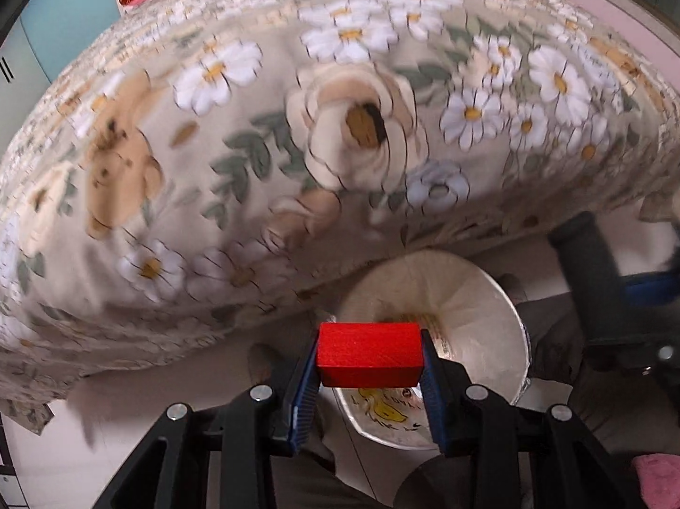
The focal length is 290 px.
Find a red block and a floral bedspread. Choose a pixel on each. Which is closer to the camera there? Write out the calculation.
Red block: at (357, 355), depth ≈ 10.3 cm
Floral bedspread: at (257, 138), depth ≈ 14.2 cm
Compare the depths: 10.3 < 14.2
Answer: red block
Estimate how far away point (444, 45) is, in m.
0.154
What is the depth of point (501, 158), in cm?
18.6
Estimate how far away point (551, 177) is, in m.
0.213
